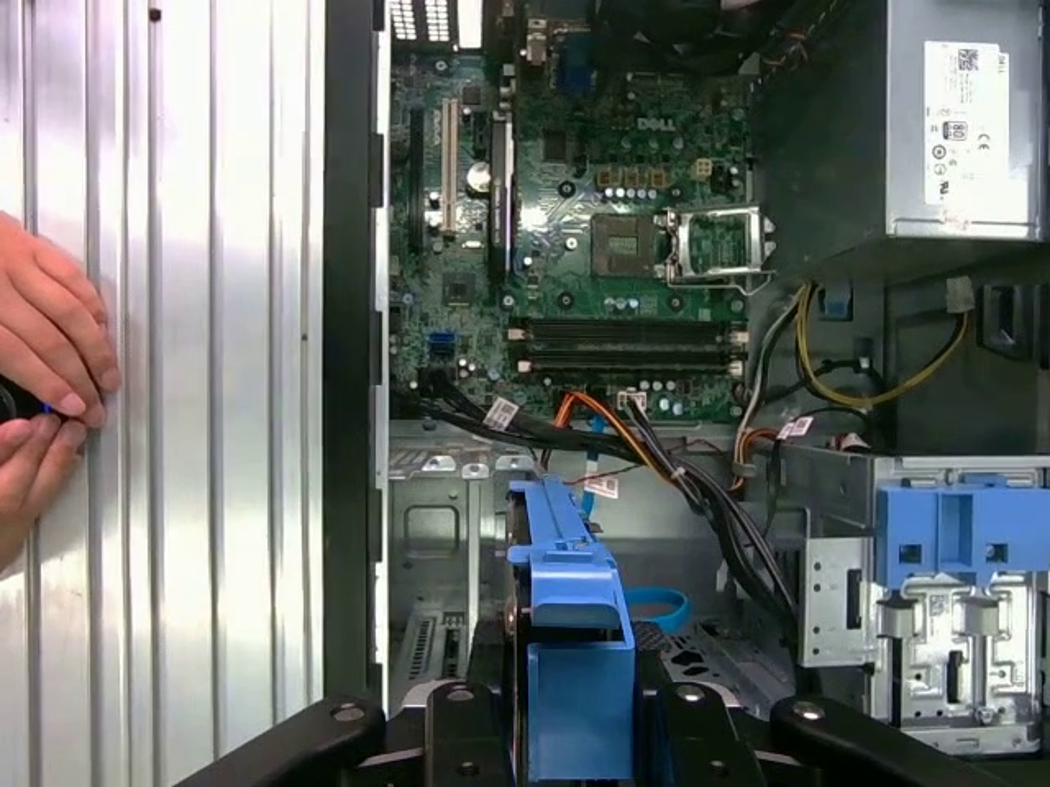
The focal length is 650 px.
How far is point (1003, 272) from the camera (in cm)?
34.0
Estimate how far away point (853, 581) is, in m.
0.302
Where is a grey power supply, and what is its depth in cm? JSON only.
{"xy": [903, 143], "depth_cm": 30.6}
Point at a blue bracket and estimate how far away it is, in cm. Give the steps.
Pixel: (975, 528)
Opposite edges: (961, 485), (964, 581)
Apparent size = sqrt((964 - 961)^2 + (581 - 485)^2) = 96 px
Actual size: about 4.6 cm
Depth = focal length * actual size / apparent size = 650 * 4.6 / 96 = 31.1 cm
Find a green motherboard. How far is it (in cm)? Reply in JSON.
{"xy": [545, 179], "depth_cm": 43.5}
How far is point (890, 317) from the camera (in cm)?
46.0
